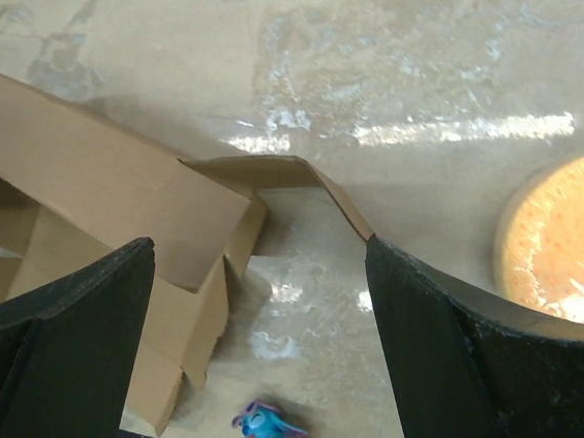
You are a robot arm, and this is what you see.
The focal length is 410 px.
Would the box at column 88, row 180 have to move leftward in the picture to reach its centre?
no

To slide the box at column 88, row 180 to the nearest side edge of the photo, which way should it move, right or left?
left

